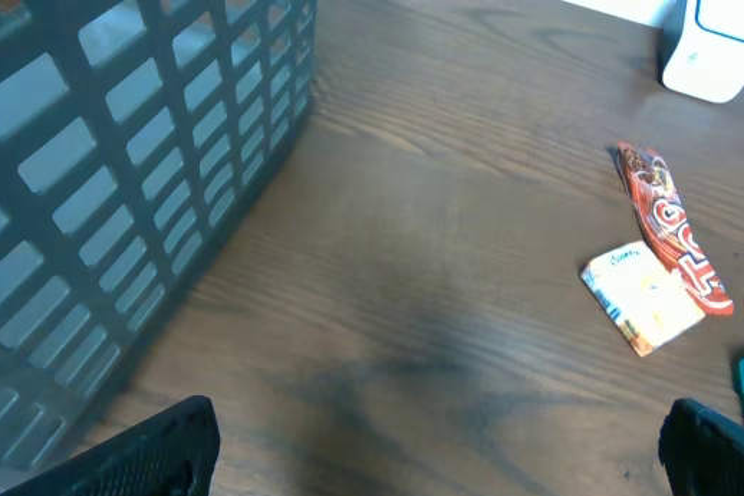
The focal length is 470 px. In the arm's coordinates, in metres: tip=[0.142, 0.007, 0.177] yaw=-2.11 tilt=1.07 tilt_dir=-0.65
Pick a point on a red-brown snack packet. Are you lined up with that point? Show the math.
Red-brown snack packet: at (642, 170)
Spot straight below the gripper: below the picture
Error right in the picture ≈ 0.216 m
Error up in the picture ≈ 0.272 m
Picture right, in the arm's axes = (cos(yaw), sin(yaw)) = (cos(-2.11), sin(-2.11)) = (-0.513, -0.858)
Picture up, in the arm's axes = (-sin(yaw), cos(yaw)) = (0.858, -0.513)
Move = error right · picture right + error up · picture up = 0.216 · (-0.513, -0.858) + 0.272 · (0.858, -0.513) = (0.123, -0.325) m
Goal = tip + move = (0.142, 0.007) + (0.123, -0.325) = (0.265, -0.318) m
Length of the move = √(0.123² + (-0.325)²) = 0.347 m
Lined up (within 0.02 m)? 0.347 ≥ 0.02, so no
